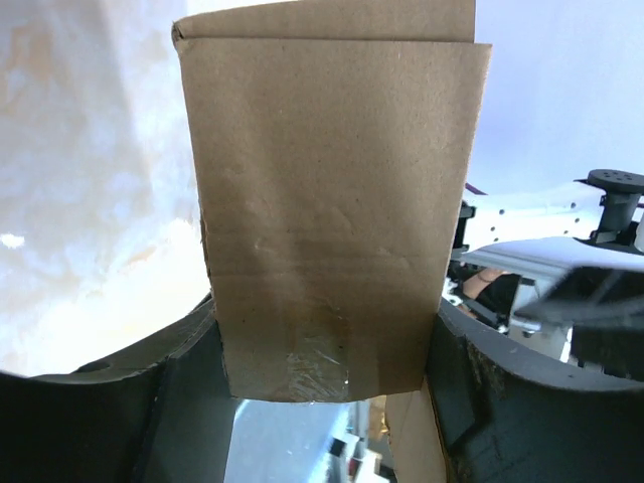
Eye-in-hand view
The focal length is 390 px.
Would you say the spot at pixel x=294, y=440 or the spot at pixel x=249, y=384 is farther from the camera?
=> The spot at pixel x=294, y=440.
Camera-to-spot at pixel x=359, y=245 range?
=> Around 9.3 centimetres.
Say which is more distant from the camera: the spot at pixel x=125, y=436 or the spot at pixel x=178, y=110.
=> The spot at pixel x=178, y=110.
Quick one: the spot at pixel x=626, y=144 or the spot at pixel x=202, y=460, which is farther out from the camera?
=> The spot at pixel x=626, y=144.
